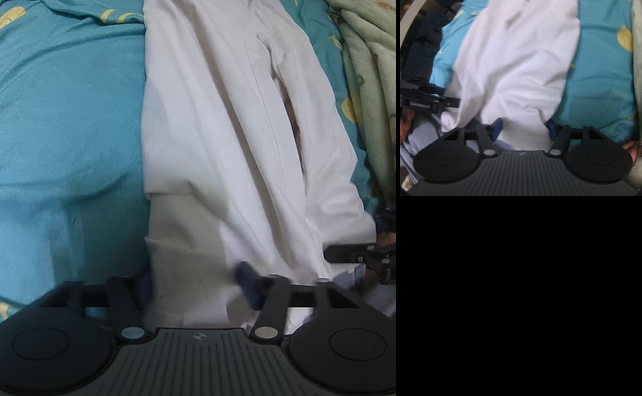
est. distance the surface at (x=467, y=105) to the surface at (x=542, y=139) (millimeters): 138
d(the surface at (x=452, y=87), the surface at (x=524, y=14)) (millimeters): 232
the surface at (x=452, y=87) camera range (millimeters): 233
dist the surface at (x=550, y=27) to the surface at (x=537, y=139) (millimeters): 179
the surface at (x=488, y=116) distance to camera (millimeters): 180
the surface at (x=524, y=14) depth from viewpoint (millimeters): 188
farthest of the surface at (x=550, y=27) and the surface at (x=537, y=139): surface at (x=550, y=27)
the surface at (x=542, y=139) range from camera (millimeters): 137
